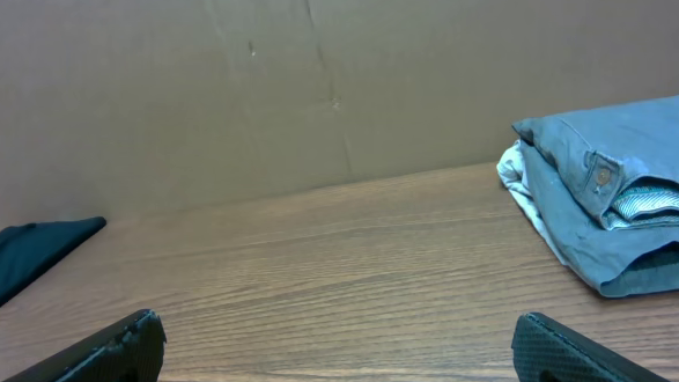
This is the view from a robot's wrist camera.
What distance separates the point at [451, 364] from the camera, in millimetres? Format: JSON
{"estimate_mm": 291}

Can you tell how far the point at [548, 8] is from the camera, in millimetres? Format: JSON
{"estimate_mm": 501}

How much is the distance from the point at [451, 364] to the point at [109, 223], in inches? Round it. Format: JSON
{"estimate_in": 28}

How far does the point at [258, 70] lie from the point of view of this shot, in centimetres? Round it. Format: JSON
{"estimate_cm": 58}

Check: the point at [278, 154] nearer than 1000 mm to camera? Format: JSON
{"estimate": true}

